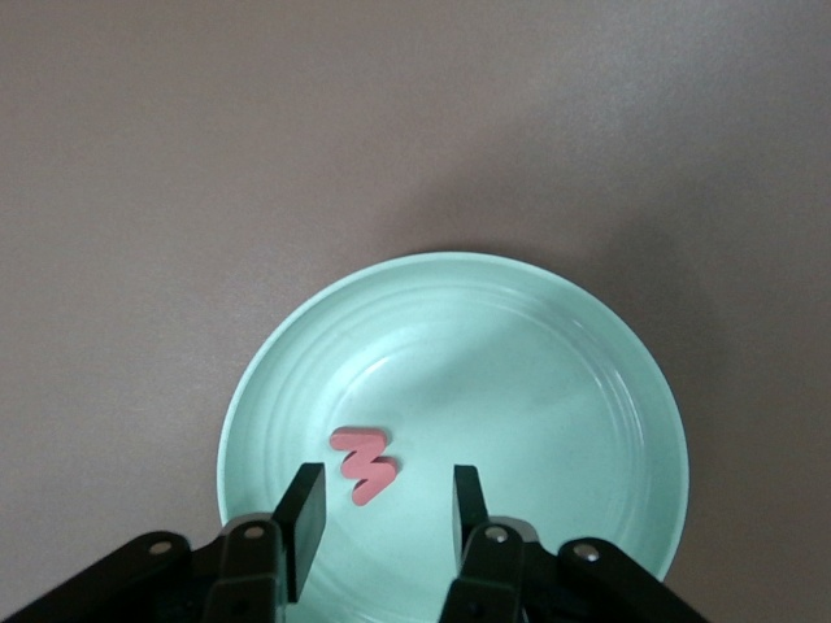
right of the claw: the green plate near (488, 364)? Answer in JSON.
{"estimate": true}
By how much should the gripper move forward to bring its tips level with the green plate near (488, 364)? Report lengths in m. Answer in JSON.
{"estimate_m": 0.069}
